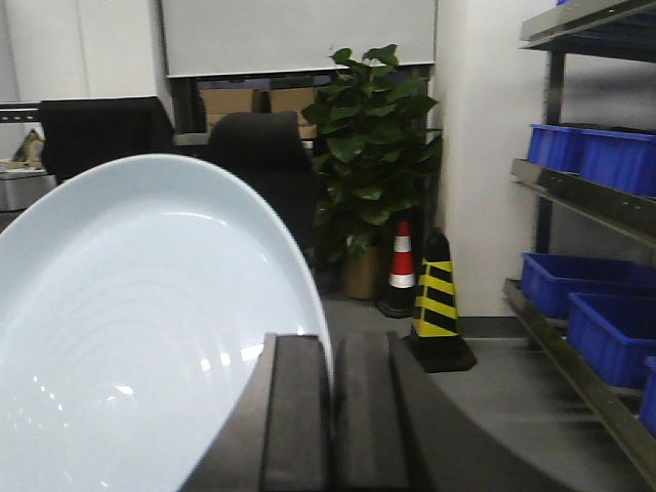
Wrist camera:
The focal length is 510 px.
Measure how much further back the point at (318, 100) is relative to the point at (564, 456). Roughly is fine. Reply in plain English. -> Seen from the camera, the point at (318, 100) lies further off than the point at (564, 456) by about 1.2 m.
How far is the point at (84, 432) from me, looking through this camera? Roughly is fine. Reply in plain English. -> Looking through the camera, the point at (84, 432) is about 0.2 m away.
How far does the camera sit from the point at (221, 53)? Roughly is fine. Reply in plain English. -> The camera sees the point at (221, 53) at a depth of 3.1 m.
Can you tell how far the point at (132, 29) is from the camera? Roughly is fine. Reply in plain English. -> The distance from the camera to the point at (132, 29) is 3.0 m.
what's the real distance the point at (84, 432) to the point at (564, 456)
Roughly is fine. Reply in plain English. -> A straight line from the point at (84, 432) to the point at (564, 456) would be 1.8 m long.
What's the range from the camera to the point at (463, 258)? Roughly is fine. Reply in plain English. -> The depth of the point at (463, 258) is 2.3 m.
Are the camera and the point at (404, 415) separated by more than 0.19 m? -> No.
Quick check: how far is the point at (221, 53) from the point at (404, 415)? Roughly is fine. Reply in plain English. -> The Euclidean distance from the point at (221, 53) to the point at (404, 415) measures 3.3 m.
